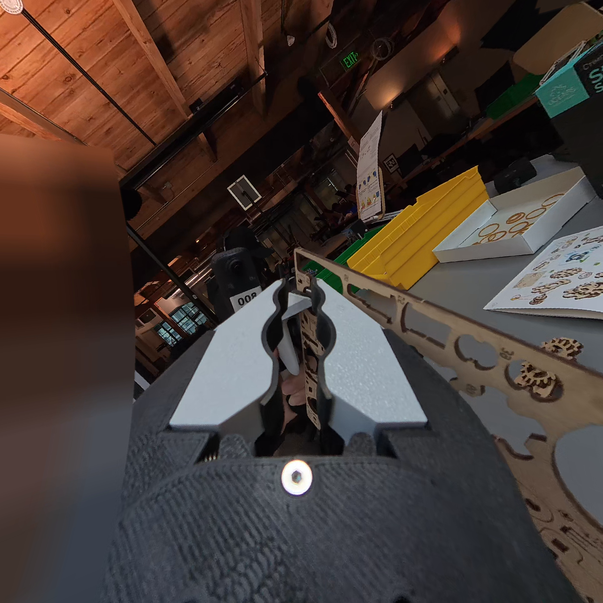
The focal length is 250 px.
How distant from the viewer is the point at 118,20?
221.6cm

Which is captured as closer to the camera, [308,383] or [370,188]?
[308,383]

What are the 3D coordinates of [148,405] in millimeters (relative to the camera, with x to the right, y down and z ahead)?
(-41, 28, 68)

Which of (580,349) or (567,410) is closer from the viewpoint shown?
(567,410)

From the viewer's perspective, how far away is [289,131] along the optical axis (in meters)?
4.774

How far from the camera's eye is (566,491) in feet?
0.258

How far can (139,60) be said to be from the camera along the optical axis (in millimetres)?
2592

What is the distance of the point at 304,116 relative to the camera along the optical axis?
4.748 m

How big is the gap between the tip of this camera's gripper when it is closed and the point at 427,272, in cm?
47.3

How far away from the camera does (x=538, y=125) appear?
1.784 m

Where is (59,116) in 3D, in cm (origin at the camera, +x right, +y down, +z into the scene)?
(-238.1, -181.3, 248.7)

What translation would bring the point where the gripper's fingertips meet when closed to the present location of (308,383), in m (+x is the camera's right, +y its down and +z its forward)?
(0.007, 0.078, 0.047)

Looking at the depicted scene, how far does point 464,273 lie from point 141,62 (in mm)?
3795

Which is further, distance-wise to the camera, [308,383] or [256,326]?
[308,383]

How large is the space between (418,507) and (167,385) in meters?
0.067

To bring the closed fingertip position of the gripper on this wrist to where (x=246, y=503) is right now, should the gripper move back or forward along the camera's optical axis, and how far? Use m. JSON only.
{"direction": "back", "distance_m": 0.107}

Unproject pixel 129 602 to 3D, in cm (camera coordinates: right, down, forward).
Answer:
(-2.5, 4.4, 3.7)

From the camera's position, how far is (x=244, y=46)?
339.9cm

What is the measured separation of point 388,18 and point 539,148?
477.7 cm

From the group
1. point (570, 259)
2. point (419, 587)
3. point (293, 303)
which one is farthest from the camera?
point (570, 259)

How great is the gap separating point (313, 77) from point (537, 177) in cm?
543.1

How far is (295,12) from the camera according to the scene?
351.0cm

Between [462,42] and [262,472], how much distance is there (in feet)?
25.619

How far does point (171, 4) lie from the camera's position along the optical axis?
2416mm

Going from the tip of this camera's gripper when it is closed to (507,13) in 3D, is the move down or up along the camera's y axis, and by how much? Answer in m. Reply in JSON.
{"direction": "up", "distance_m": 1.525}

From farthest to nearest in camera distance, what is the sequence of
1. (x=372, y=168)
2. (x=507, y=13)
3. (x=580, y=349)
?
(x=507, y=13) > (x=372, y=168) > (x=580, y=349)

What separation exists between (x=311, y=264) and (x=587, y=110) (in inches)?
35.26
